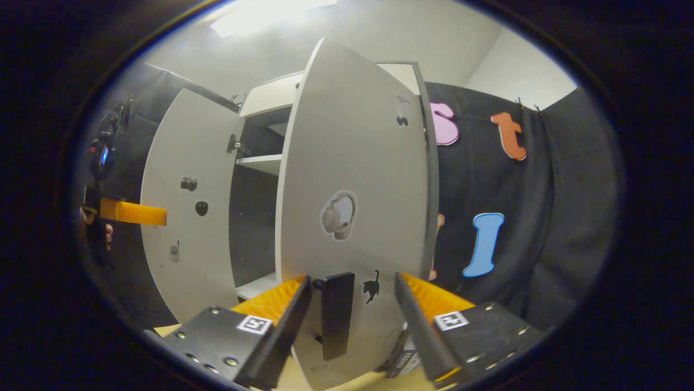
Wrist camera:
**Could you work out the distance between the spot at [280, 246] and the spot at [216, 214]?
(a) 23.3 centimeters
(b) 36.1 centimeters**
b

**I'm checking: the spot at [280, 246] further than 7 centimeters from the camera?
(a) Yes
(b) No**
a

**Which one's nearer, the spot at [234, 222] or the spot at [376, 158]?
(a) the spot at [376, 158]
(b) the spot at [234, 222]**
a

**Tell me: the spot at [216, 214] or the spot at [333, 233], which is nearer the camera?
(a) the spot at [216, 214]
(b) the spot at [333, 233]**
b

